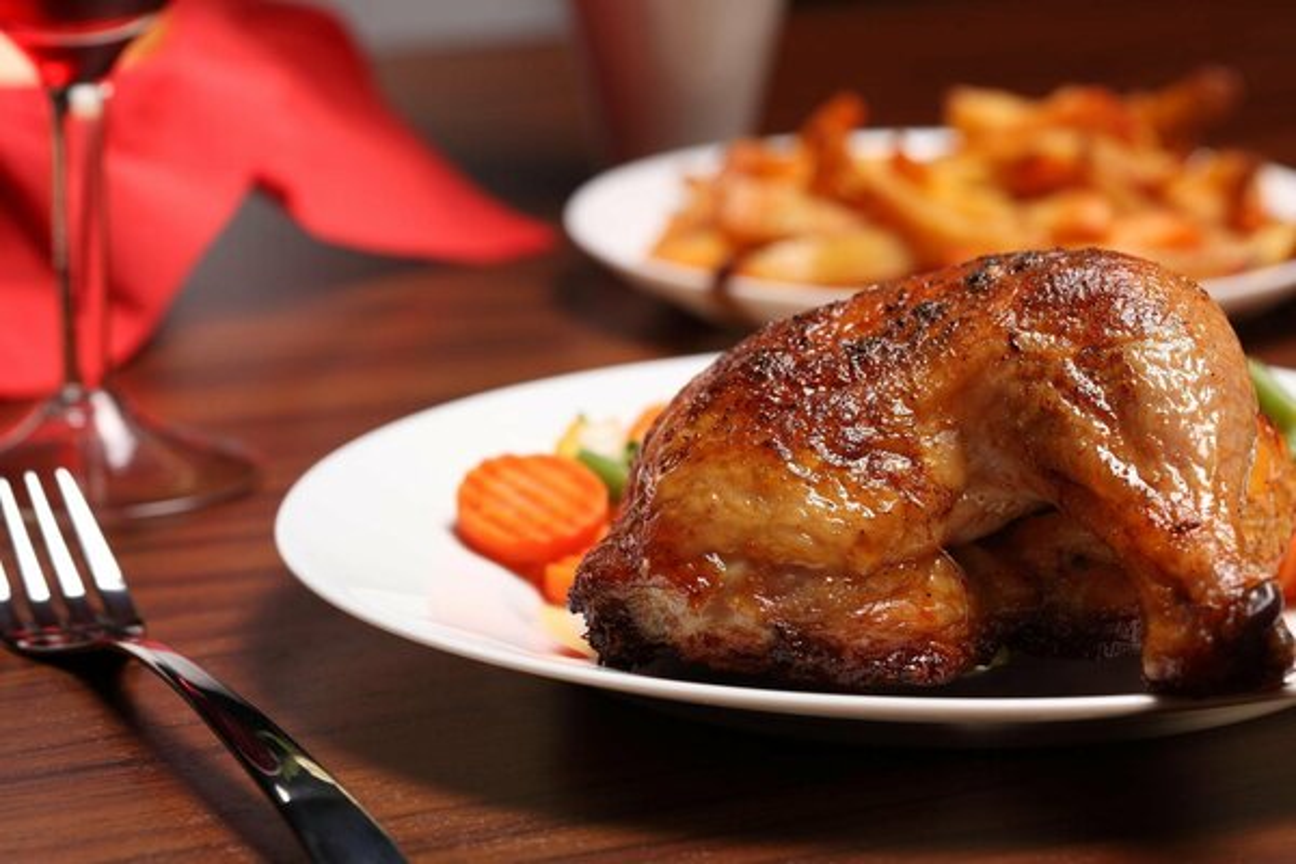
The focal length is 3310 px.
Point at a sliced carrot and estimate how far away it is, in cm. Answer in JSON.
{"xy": [530, 508], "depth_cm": 72.1}
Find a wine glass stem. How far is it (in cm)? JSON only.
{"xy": [78, 232], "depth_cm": 87.8}
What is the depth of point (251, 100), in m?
1.035
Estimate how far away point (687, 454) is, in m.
0.647
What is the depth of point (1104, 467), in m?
0.632
